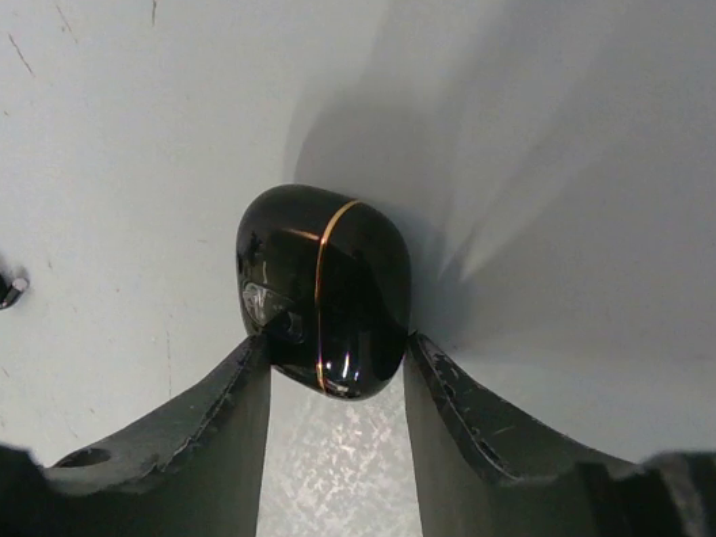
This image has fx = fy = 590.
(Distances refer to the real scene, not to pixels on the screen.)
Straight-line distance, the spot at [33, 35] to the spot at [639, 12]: 17.1 cm.
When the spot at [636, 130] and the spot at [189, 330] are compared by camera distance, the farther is the spot at [189, 330].
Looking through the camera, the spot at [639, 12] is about 9.8 cm away.
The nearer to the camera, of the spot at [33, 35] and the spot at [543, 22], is the spot at [543, 22].
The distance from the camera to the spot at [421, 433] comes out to 11.4 cm.
